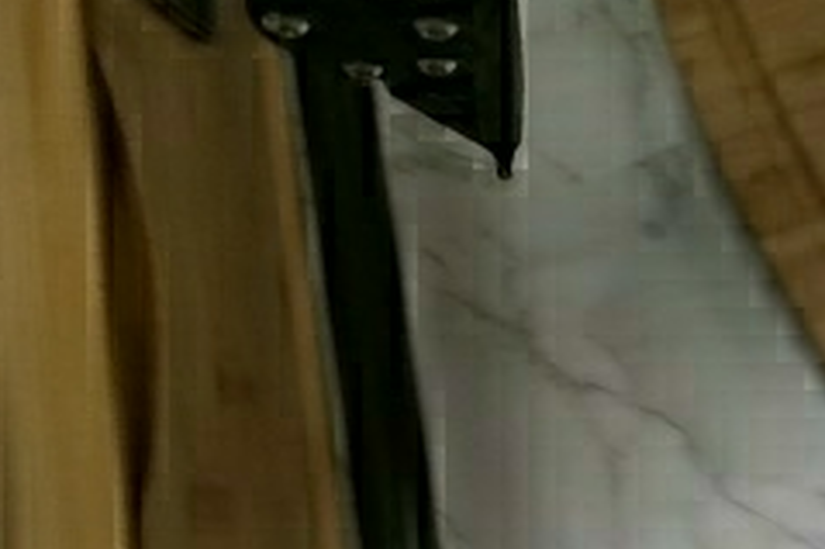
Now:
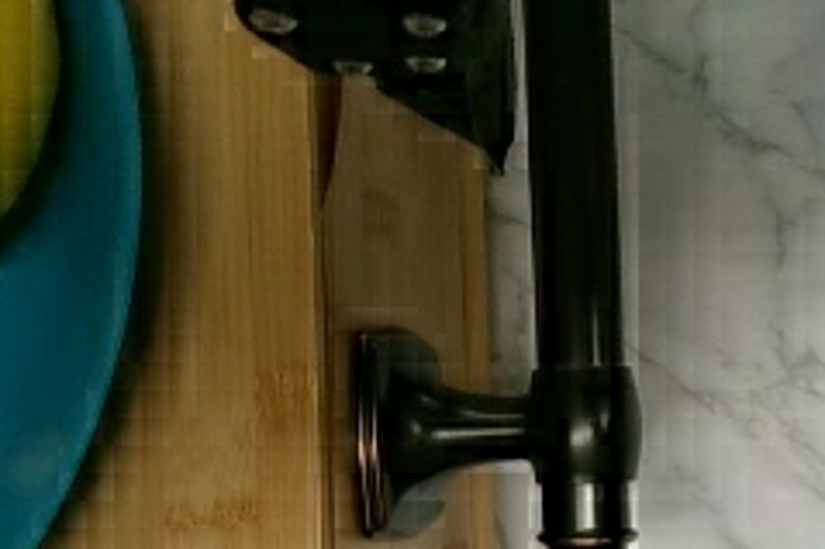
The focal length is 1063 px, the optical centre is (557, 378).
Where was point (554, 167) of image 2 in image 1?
[370, 450]
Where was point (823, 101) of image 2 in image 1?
[638, 343]
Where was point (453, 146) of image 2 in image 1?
[296, 419]
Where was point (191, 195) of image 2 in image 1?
[10, 525]
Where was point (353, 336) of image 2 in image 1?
out of view
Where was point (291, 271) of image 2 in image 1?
out of view
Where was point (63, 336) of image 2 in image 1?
out of view
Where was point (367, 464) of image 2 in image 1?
out of view
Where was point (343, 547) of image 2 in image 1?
out of view
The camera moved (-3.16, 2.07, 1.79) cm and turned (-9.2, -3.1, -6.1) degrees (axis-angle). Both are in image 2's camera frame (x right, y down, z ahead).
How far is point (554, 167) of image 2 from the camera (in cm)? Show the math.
In image 1: (370, 450)
Lens distortion: small
Without the rotation = (370, 450) rotated by (9.2, 3.1, 6.1) degrees = (431, 262)
Shift in x = 431 - 554 = -123 px
Pixels from centre = 431 - 557 = -126 px
Depth = (focal length · move right - pixels from centre · move ahead) / shift = (1063 · (-3.16) - (-126) · 1.79) / (-123) = (-3359.08 - (-225.54)) / (-123) = -3133.54 / (-123) = 25.5 cm
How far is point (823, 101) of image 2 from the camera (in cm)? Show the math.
In image 1: (638, 343)
Lens distortion: small
Without the rotation = (638, 343) rotated by (9.2, 3.1, 6.1) degrees = (711, 182)
Shift in x = 711 - 823 = -112 px
Pixels from centre = 711 - 557 = 154 px
Depth = (focal length · move right - pixels from centre · move ahead) / shift = (1063 · (-3.16) - 154 · 1.79) / (-112) = (-3359.08 - 275.66) / (-112) = -3634.74 / (-112) = 32.5 cm
